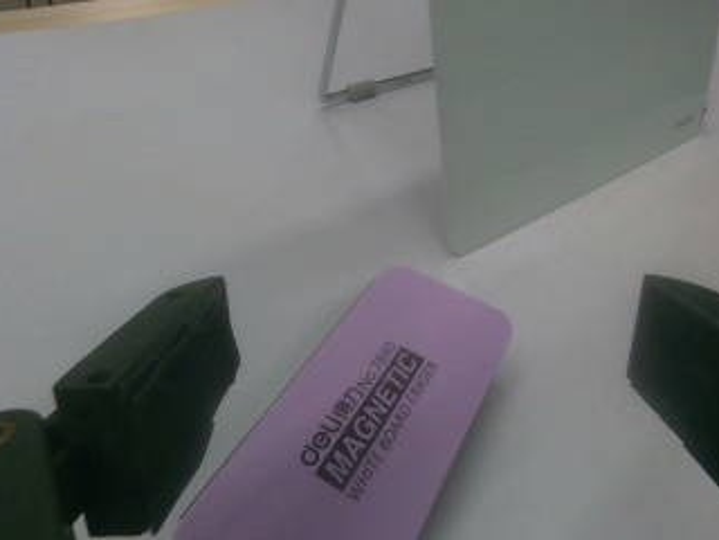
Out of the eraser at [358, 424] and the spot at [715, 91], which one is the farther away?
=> spot at [715, 91]
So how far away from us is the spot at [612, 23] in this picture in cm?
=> 21.8
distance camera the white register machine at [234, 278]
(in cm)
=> not in this picture
